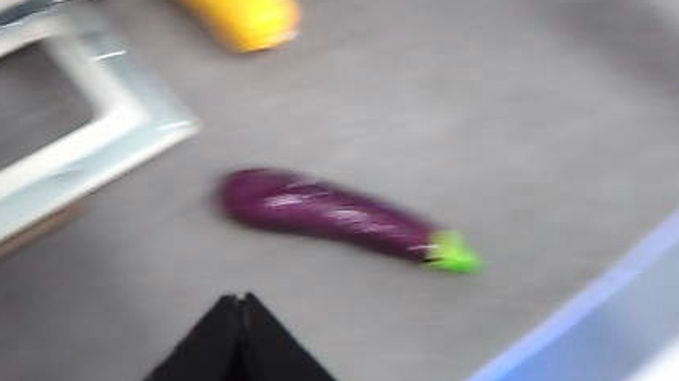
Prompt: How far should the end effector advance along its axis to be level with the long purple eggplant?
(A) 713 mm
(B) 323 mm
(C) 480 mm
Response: B

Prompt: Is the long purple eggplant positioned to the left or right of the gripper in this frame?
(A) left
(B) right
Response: B

